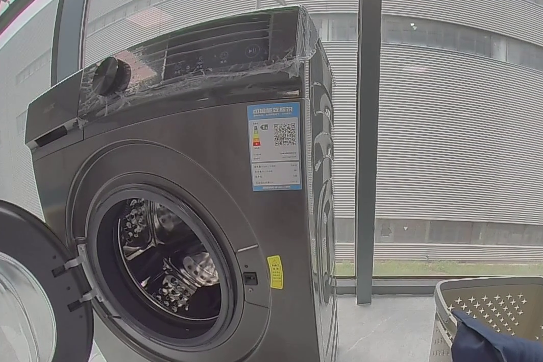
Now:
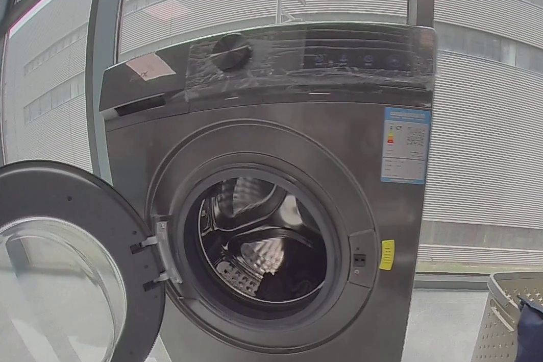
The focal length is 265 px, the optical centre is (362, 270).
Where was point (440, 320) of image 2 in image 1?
[402, 329]
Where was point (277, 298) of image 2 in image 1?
[199, 315]
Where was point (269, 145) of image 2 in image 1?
[149, 164]
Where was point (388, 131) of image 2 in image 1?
[253, 133]
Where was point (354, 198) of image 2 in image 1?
[232, 211]
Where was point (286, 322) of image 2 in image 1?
[198, 341]
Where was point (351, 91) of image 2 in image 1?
[211, 95]
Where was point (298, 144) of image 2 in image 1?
[172, 160]
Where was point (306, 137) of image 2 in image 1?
[177, 151]
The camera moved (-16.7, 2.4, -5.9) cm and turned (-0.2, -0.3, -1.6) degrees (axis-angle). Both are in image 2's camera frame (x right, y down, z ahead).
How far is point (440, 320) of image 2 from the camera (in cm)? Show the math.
Match in image 1: (402, 329)
Lens distortion: small
Without the rotation = (402, 329) rotated by (0.2, 0.3, 1.6) degrees = (402, 329)
Parallax in x = 402 - 440 = -38 px
Pixels from centre = 402 - 362 = 40 px
Depth = (focal length * move right - pixels from centre * move ahead) / parallax = (265 * (-16.7) - 40 * (-5.9)) / (-38) = (-4425.5 - (-236)) / (-38) = -4189.5 / (-38) = 110.2 cm
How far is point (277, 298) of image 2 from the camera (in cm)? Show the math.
Match in image 1: (199, 315)
Lens distortion: too large to triangulate
Estimated depth: about 60.7 cm
